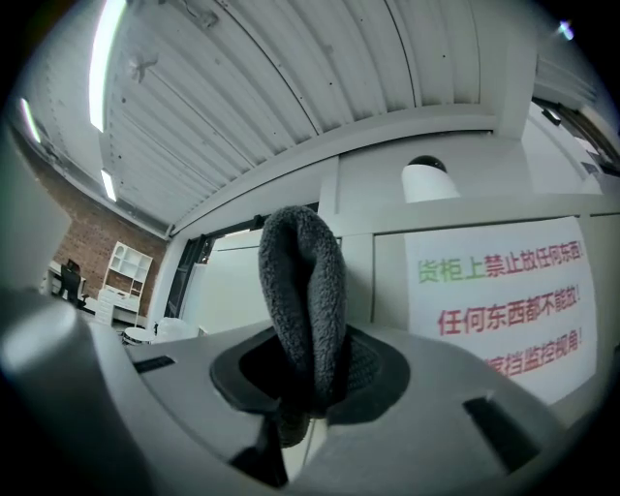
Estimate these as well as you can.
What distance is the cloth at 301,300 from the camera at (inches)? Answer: 2.9 in
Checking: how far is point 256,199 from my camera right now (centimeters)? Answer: 141.7 cm
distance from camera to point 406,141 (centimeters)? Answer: 72.0 cm
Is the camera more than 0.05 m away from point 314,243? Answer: yes
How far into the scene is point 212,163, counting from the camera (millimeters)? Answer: 1306 mm
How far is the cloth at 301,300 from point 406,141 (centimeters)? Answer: 111.3 cm
